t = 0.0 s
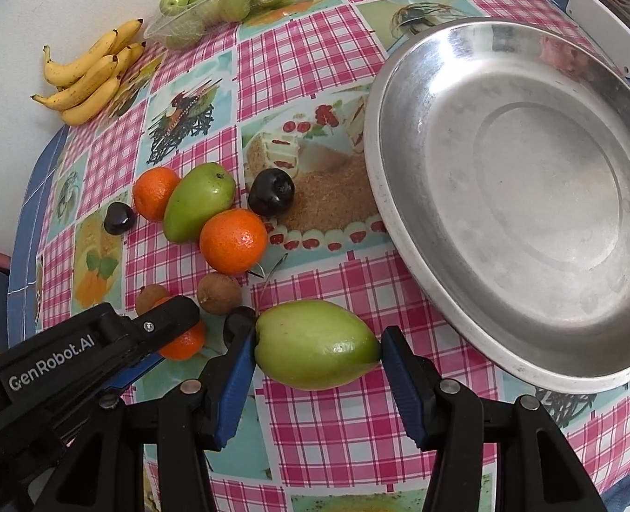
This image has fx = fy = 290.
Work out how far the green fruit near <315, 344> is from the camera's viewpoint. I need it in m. About 0.102 m
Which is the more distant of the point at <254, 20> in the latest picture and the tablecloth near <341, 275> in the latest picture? The point at <254, 20> in the latest picture
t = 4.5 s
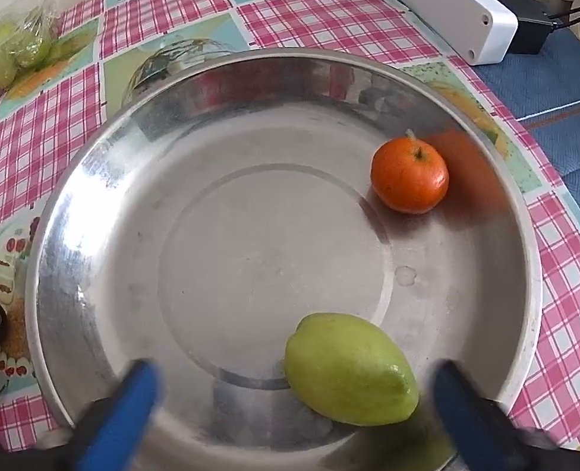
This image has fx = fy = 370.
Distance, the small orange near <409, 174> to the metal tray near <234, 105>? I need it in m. About 0.111 m
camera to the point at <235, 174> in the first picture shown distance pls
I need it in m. About 0.188 m
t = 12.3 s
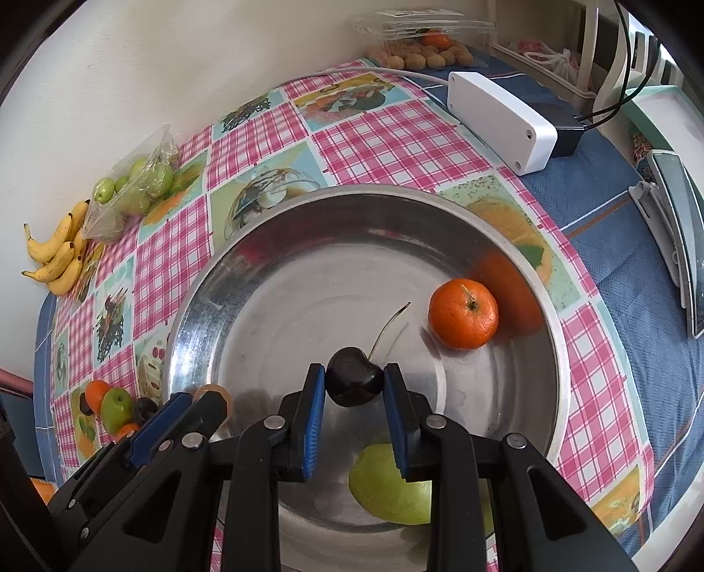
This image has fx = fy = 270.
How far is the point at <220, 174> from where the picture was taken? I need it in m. About 0.251 m
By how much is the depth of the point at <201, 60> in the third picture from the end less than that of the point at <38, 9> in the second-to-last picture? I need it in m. 0.038 m
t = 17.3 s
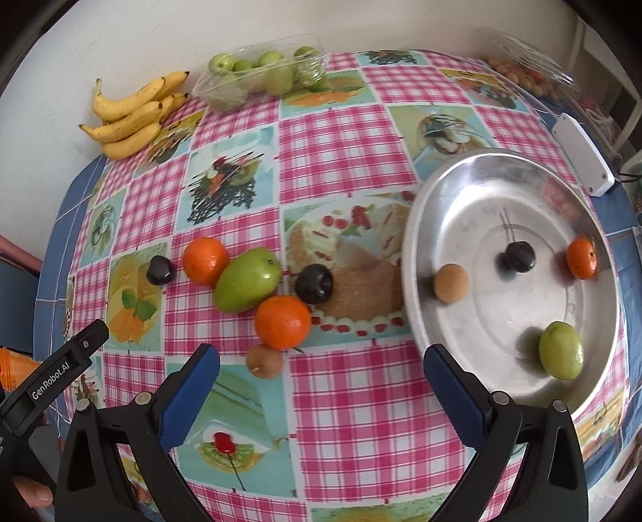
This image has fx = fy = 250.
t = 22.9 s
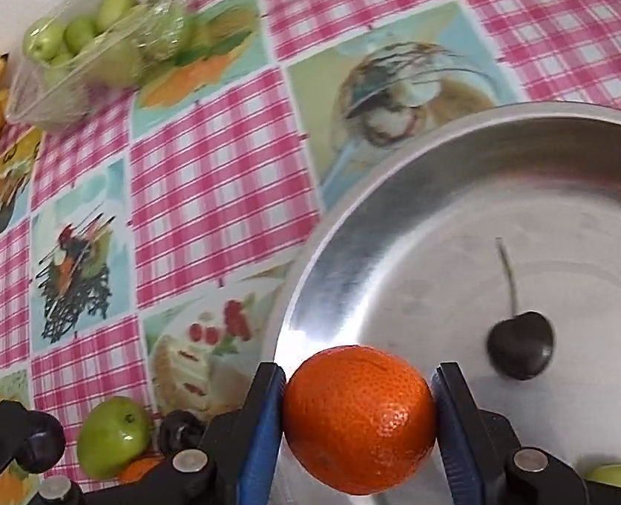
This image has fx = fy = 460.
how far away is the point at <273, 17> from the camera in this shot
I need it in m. About 0.298 m
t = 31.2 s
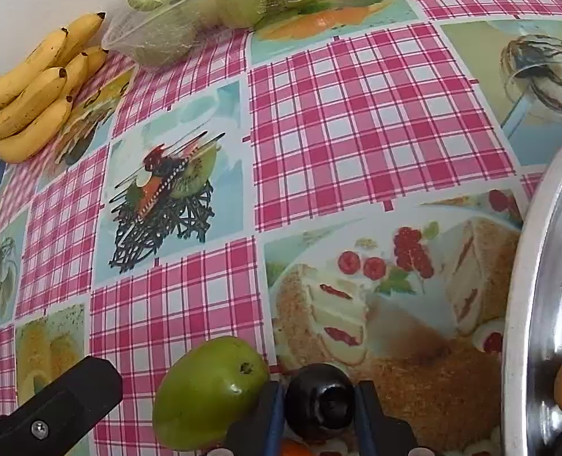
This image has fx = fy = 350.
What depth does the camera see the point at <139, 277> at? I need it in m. About 0.189 m
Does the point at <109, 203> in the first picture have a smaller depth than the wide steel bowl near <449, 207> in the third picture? No
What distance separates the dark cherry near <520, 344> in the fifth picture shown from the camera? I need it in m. About 0.156 m
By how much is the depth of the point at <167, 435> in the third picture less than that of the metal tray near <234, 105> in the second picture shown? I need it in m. 0.113 m
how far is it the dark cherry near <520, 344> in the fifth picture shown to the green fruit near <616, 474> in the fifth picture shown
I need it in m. About 0.065 m
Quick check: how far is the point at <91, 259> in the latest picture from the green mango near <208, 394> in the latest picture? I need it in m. About 0.154 m
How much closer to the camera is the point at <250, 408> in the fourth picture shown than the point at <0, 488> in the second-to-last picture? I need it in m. 0.112 m
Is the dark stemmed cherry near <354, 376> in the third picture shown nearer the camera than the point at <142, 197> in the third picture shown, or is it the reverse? The dark stemmed cherry near <354, 376> in the third picture shown
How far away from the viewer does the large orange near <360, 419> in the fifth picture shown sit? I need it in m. About 0.099 m
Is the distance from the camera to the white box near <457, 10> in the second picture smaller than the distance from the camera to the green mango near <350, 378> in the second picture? No
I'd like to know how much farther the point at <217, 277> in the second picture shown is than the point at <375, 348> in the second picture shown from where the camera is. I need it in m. About 0.053 m
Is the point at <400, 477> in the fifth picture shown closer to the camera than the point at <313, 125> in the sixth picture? Yes
